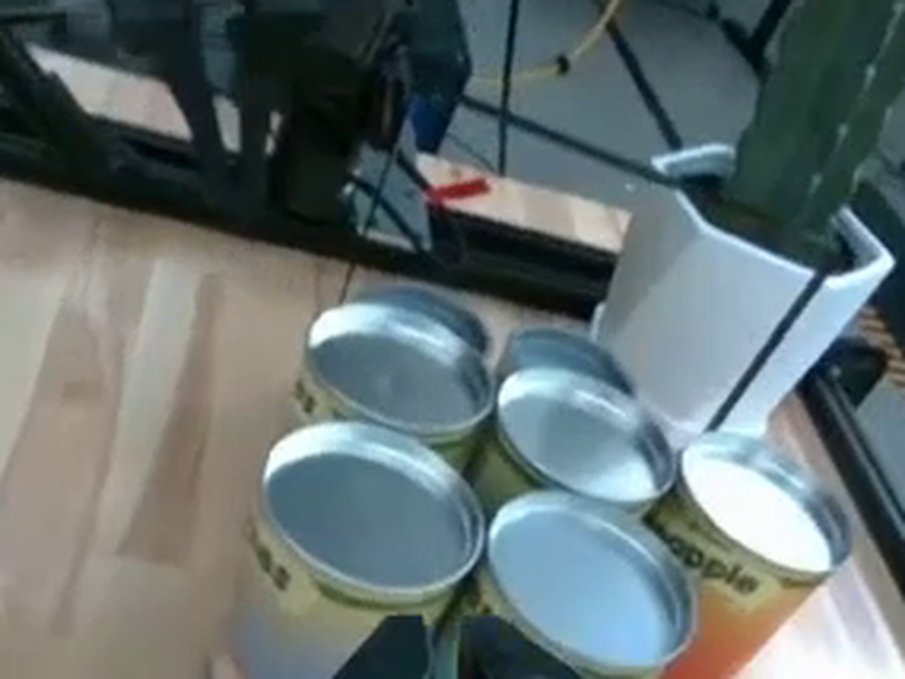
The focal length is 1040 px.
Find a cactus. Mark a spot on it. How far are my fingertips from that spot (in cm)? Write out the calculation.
Where the fingertips would meet: at (463, 675), depth ≈ 10.9 cm
Cactus: at (897, 4), depth ≈ 45.5 cm
Ahead = object depth − fingertip depth = 45.5 − 10.9 = 34.6 cm
Right of the fingertips ≈ 22.7 cm
Down from the fingertips ≈ -23.8 cm
Straight-line distance = √(ahead² + right² + down²) = √(34.6² + 22.7² + (-23.8)²) = 47.7 cm
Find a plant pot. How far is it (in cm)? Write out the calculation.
Location: (706, 293)
Edge pixels: (633, 223), (810, 367)
Size in pixels = √((810 − 633)² + (367 − 223)²) = 228 px
Physical size ≈ 12.6 cm
Depth = focal length × physical size / size in pixels = 1040 × 12.6 / 228 = 57.5 cm
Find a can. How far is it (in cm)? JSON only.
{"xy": [366, 521], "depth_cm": 29.6}
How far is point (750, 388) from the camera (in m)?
0.582
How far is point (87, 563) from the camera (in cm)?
42.7
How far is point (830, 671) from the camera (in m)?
0.511
